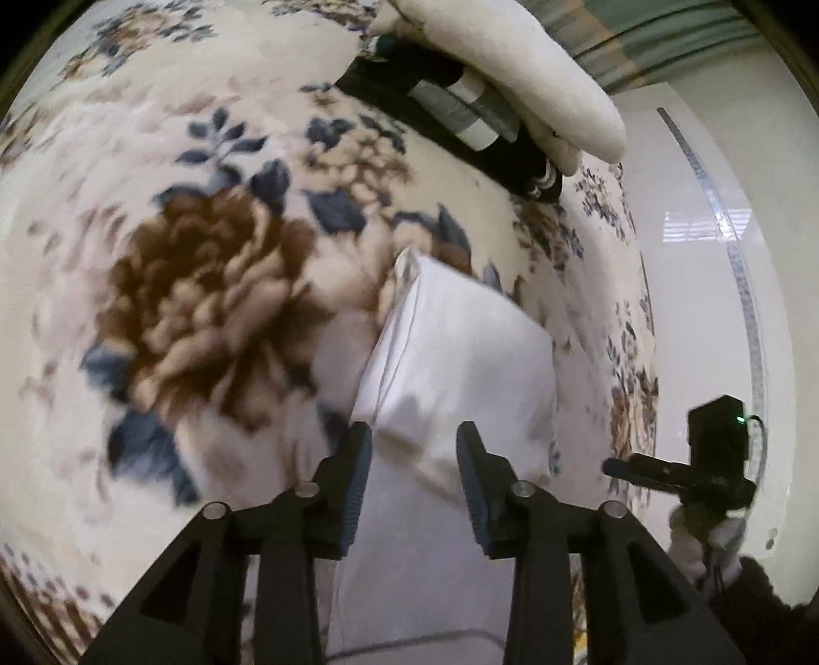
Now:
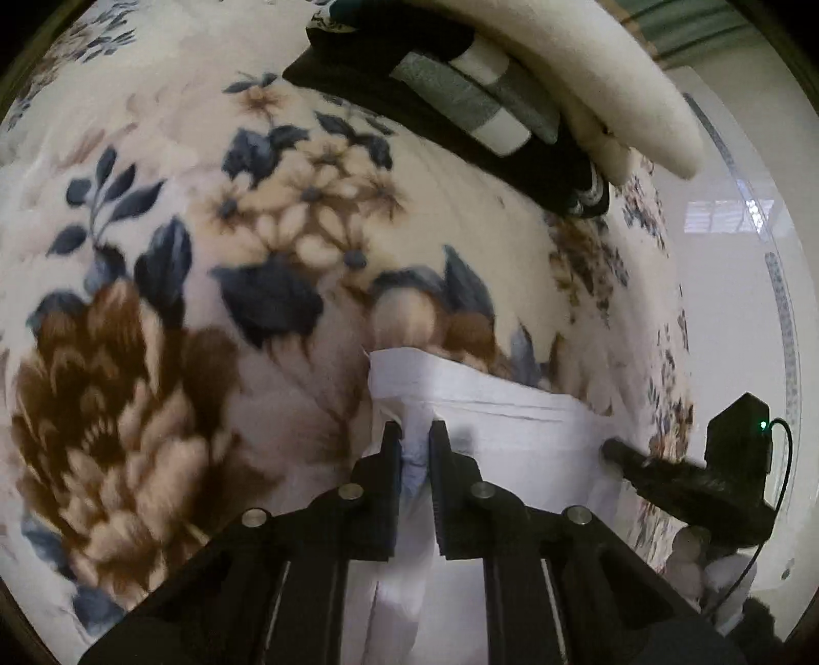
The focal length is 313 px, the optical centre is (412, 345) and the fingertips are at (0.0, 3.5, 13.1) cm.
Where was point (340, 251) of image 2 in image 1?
[376, 195]
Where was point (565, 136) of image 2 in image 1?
[525, 138]
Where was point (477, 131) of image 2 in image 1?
[461, 133]
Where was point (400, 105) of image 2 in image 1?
[411, 114]
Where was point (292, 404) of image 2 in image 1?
[346, 271]
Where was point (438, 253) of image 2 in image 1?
[434, 207]
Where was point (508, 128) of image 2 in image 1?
[482, 132]
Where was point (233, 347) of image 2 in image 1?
[314, 232]
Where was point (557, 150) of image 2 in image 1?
[520, 149]
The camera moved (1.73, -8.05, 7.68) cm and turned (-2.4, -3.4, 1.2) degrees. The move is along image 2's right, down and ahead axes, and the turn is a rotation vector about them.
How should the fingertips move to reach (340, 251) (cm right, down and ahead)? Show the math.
Match in image 1: (376, 195)
Lens distortion: too large to triangulate
Estimated depth ≈ 14.1 cm
Right of the camera ≈ -3.4 cm
Down from the camera ≈ -4.4 cm
From the fingertips = (right, down, depth) − fingertips = (-3.4, -4.4, 14.1) − (0.0, 3.5, 13.1) = (-3.4, -7.9, 1.0) cm
Is that point where the fingertips would close? no
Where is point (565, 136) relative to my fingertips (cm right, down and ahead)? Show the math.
Match in image 1: (525, 138)
Lens distortion: too large to triangulate
Estimated depth ≈ 18.0 cm
Right of the camera ≈ 11.9 cm
Down from the camera ≈ -16.1 cm
From the fingertips = (right, down, depth) − fingertips = (11.9, -16.1, 18.0) − (0.0, 3.5, 13.1) = (11.9, -19.6, 4.9) cm
Is that point where the fingertips would close? no
